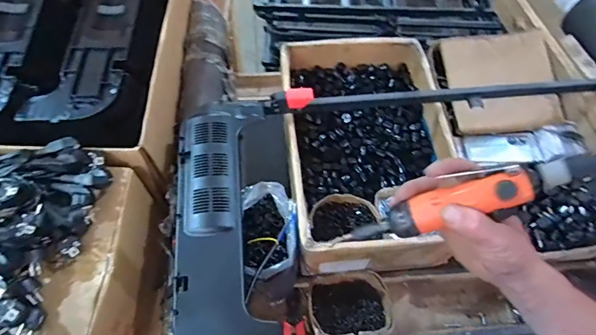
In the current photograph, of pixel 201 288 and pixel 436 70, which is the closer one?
pixel 201 288

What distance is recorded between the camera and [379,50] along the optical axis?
107.0 centimetres

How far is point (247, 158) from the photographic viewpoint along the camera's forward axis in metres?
1.047

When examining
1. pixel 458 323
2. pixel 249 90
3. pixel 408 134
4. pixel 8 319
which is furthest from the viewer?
pixel 249 90

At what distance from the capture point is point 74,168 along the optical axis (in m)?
0.666

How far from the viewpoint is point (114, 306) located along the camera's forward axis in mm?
653

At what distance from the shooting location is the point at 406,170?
951 mm

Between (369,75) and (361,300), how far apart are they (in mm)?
557

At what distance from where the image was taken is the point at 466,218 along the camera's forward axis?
1.297 ft

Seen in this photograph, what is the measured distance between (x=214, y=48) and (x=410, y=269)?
678 mm

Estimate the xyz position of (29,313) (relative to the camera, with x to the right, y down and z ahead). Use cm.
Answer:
(-38.5, 20.9, 57.9)

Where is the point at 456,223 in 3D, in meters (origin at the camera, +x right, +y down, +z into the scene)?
(0.154, 0.054, 0.395)

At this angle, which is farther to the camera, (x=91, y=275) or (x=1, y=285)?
(x=91, y=275)

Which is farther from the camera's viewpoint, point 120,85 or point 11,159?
point 120,85

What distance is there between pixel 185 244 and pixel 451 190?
1.467 ft

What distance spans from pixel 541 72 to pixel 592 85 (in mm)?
198

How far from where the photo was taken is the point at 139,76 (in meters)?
0.795

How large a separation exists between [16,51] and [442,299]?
100.5cm

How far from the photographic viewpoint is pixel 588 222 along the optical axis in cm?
84.8

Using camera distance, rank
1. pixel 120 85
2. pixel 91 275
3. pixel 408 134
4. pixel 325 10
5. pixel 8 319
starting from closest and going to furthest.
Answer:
1. pixel 8 319
2. pixel 91 275
3. pixel 120 85
4. pixel 408 134
5. pixel 325 10

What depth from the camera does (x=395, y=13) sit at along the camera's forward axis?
65.02 inches

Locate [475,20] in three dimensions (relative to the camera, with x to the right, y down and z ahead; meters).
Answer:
(0.721, -0.594, 1.655)

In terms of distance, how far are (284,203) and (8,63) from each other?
0.575 meters
